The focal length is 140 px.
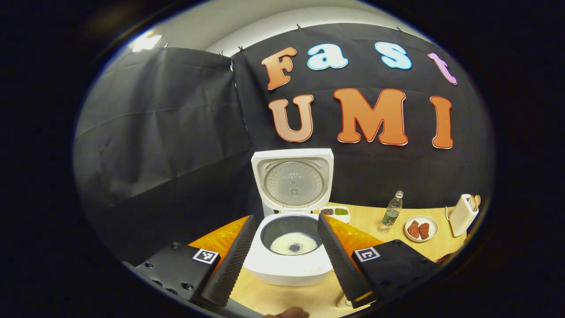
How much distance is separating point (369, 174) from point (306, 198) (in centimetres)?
40.1

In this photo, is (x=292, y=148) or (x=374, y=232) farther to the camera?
(x=292, y=148)

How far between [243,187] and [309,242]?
712 mm

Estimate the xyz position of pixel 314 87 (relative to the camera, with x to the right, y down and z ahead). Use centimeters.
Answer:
(17.4, -45.0, 65.7)

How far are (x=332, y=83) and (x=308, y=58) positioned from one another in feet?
0.840

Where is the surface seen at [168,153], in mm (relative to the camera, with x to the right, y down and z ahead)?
(-558, -41, 525)

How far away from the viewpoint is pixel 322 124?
2.316 feet

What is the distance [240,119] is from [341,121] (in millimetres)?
727

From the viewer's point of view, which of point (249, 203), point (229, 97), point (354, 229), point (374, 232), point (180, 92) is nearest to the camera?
point (354, 229)

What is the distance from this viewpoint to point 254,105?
38.91 inches

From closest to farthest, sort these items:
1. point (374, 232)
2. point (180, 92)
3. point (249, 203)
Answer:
point (374, 232) → point (180, 92) → point (249, 203)

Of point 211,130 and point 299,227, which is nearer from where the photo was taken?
point 299,227

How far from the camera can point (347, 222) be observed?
53.1 cm

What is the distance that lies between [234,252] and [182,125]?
78.9 cm

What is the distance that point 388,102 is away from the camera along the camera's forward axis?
0.442 m

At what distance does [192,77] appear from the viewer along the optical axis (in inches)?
25.16

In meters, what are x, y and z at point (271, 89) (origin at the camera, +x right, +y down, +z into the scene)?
(-0.076, -0.546, 0.846)

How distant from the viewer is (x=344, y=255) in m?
0.066

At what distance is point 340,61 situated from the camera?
51.2 cm

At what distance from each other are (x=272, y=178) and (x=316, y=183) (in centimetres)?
13.6

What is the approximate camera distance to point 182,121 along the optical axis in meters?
0.605

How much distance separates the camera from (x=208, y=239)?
87 mm

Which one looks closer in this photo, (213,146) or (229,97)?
(213,146)
